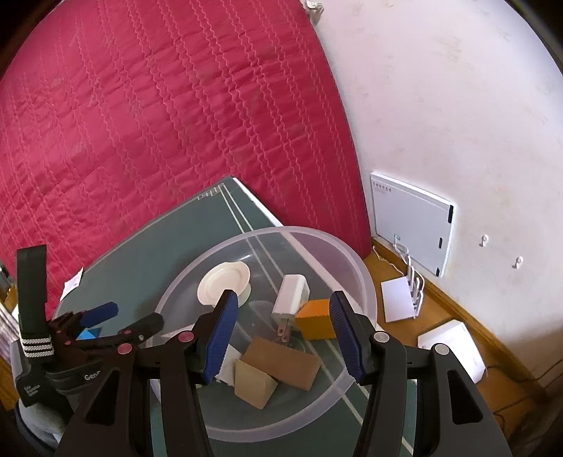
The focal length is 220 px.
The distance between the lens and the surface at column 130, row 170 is 534 mm.
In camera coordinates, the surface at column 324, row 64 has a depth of 607 mm.
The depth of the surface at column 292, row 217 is 815 mm.
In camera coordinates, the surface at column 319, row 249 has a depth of 229 mm.
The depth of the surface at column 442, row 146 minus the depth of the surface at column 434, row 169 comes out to -75 mm.
